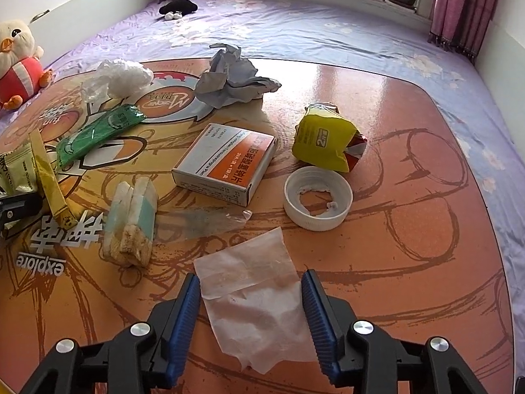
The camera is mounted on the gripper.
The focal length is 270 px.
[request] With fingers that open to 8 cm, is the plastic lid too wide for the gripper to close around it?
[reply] No.
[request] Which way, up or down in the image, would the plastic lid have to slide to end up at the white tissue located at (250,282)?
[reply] Down.
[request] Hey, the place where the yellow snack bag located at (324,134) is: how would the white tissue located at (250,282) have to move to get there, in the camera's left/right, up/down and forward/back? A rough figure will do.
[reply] Right: 4 cm, up: 8 cm and forward: 3 cm.
